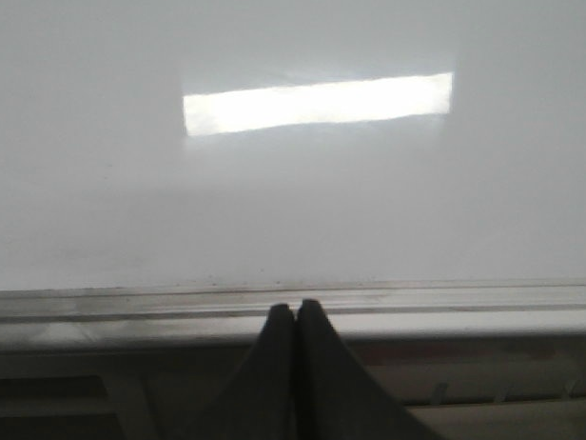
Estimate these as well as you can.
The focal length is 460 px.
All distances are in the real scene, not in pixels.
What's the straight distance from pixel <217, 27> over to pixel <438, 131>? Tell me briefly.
The distance is about 116 mm.
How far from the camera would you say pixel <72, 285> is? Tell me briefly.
213 mm.
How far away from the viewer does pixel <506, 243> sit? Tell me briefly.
Close to 225 mm.
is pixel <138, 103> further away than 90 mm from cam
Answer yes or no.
Yes.
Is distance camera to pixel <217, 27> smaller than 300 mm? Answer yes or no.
Yes.
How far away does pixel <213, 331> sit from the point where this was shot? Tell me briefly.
Around 222 mm.
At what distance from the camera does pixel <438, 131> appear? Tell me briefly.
It's about 226 mm away.
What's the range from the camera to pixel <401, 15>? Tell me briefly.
Close to 225 mm.
